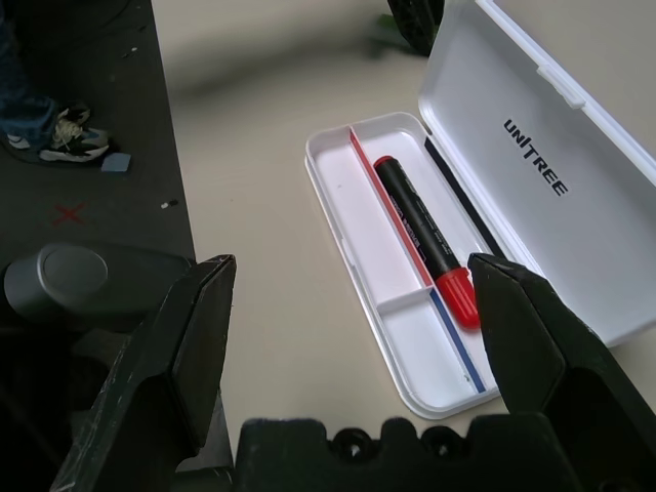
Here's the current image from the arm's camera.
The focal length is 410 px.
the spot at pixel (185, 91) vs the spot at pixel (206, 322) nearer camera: The spot at pixel (206, 322)
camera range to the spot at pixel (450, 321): 8.7 in
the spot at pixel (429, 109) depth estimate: 11.1 in
